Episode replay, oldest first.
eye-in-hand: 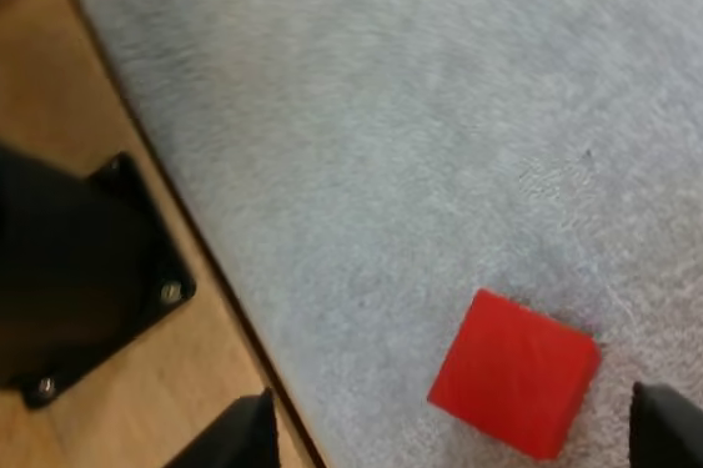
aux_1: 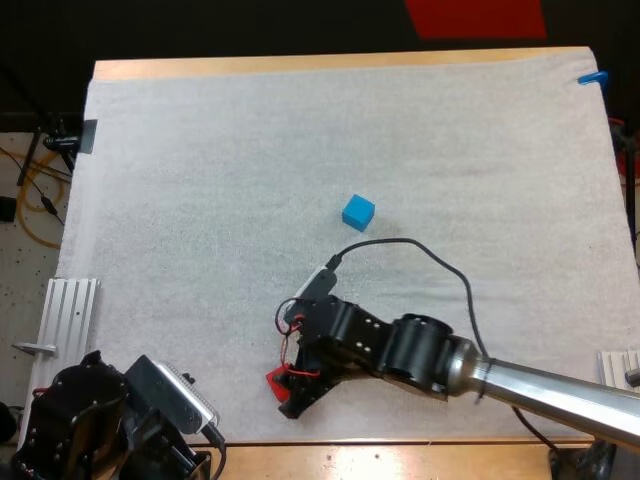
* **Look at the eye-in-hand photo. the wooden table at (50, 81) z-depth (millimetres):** 362
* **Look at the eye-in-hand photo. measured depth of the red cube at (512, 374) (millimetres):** 225
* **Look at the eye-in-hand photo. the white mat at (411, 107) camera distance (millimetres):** 300
